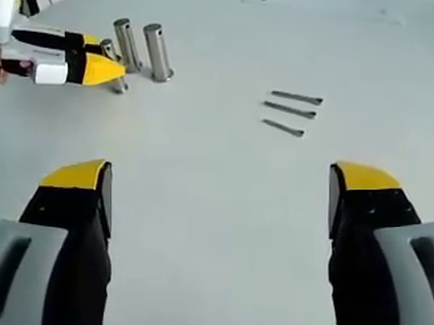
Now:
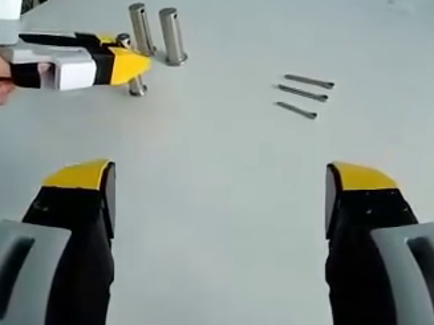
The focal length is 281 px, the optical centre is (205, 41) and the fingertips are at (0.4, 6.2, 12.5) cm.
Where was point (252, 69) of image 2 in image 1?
[240, 84]
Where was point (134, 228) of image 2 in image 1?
[125, 236]
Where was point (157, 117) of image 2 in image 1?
[144, 130]
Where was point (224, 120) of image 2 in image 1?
[210, 136]
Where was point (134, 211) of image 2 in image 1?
[127, 219]
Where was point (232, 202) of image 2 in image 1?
[218, 218]
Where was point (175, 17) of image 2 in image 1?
[160, 34]
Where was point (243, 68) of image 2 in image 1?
[230, 84]
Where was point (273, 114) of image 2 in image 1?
[260, 131]
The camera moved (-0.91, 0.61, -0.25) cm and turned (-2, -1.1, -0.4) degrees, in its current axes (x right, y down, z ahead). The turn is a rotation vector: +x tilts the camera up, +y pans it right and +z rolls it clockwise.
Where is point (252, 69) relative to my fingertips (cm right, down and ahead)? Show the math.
Same point in image 1: (240, 84)
Lens distortion: small
Corrected for the turn = (240, 84) rotated by (2, 1.1, 0.4) degrees = (245, 74)
Parallax in x = 245 - 252 = -7 px, too small to triangulate
Depth by eye ~ 30.3 cm
Right of the camera = (x - centre x) * depth / focal length = (252 - 205) * 30.3 / 281 = 5.1 cm
Down from the camera = (y - centre y) * depth / focal length = (69 - 41) * 30.3 / 281 = 3.0 cm
From the fingertips = (right, down, depth) - fingertips = (5.1, 3.0, 30.3) - (0.4, 6.2, 12.5) = (4.7, -3.2, 17.8) cm
Between the fingers? no
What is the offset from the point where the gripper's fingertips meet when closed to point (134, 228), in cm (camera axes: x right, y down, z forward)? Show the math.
Same point in image 1: (125, 236)
Lens distortion: too large to triangulate
Depth by eye ~ 15.7 cm
Right of the camera ~ -4.9 cm
Down from the camera ~ 12.9 cm
From the fingertips = (right, down, depth) - fingertips = (-4.9, 12.9, 15.7) - (0.4, 6.2, 12.5) = (-5.3, 6.7, 3.2) cm
Between the fingers? no
